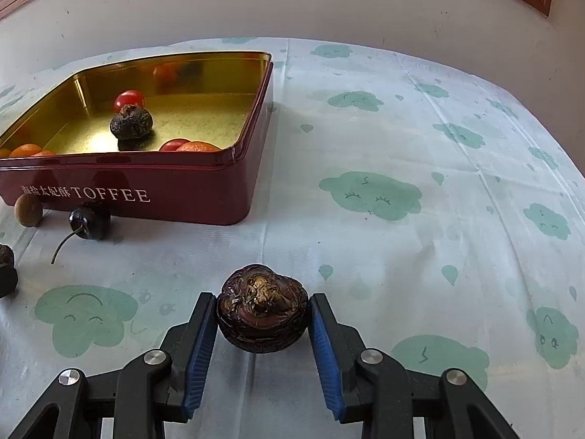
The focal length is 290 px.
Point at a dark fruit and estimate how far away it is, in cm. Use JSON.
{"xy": [262, 310], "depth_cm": 10.4}
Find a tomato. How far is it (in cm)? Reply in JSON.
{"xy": [132, 97], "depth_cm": 24.7}
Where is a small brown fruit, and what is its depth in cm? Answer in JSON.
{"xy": [28, 209], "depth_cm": 16.1}
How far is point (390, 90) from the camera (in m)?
0.307
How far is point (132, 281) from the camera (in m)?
0.149
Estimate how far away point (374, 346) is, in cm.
12.4
